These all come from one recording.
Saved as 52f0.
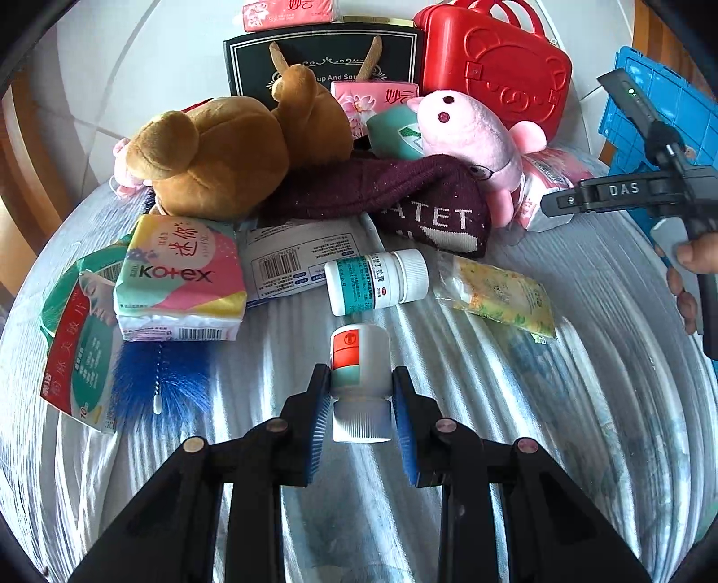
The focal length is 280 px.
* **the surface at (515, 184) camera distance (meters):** 0.191
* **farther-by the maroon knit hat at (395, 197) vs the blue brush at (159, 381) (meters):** 0.053
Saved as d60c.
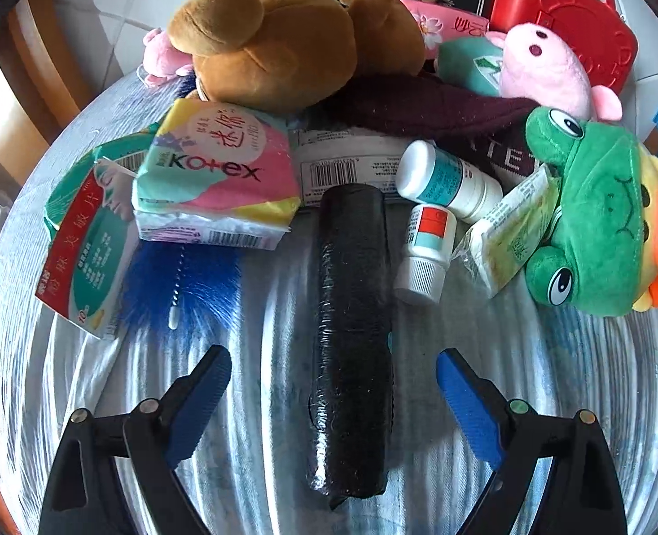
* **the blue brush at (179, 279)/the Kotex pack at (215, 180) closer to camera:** Kotex pack
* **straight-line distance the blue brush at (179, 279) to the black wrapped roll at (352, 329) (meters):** 0.094
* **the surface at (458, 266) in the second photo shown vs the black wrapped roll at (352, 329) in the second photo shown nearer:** black wrapped roll at (352, 329) in the second photo shown
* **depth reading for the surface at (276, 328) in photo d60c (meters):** 0.138
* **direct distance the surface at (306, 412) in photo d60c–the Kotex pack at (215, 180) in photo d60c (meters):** 0.113
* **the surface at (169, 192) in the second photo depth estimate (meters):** 0.095
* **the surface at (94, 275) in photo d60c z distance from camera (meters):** 0.127
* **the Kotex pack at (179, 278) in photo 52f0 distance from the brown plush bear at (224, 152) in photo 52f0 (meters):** 0.081
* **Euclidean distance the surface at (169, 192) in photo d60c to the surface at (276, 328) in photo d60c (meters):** 0.084
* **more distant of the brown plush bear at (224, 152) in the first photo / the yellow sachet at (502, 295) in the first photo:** yellow sachet
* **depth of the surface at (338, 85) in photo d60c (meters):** 0.151
